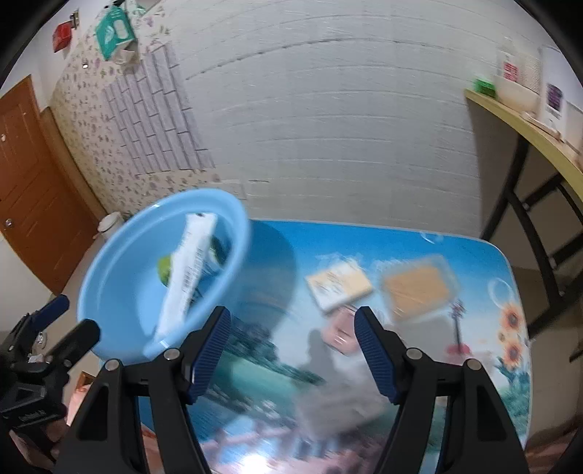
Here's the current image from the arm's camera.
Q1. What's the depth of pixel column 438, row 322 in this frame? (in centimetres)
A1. 20.3

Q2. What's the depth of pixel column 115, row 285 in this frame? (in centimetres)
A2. 25.2

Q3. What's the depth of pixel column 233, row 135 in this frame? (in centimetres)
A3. 71.0

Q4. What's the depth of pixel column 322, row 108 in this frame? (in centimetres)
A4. 55.3

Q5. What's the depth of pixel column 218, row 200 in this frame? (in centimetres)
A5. 27.0

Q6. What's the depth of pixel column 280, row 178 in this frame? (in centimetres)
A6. 80.3

